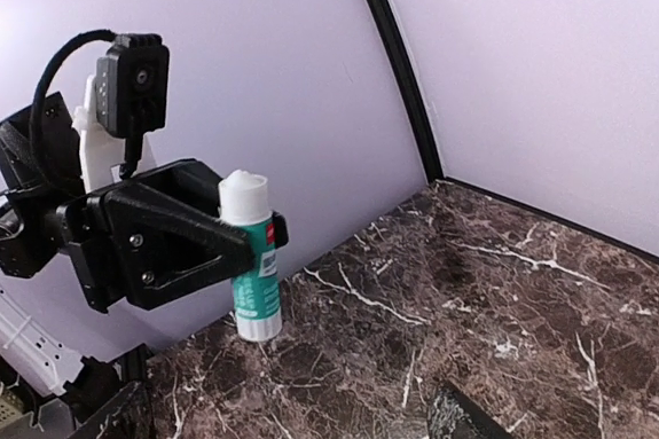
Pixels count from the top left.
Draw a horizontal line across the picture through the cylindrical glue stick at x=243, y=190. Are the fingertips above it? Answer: no
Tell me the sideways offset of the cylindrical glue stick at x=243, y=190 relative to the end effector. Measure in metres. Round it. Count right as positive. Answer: -0.02
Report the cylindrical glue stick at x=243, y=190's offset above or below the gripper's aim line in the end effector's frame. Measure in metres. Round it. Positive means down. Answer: -0.02
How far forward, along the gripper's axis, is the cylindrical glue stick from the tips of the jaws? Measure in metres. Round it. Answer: 0.09
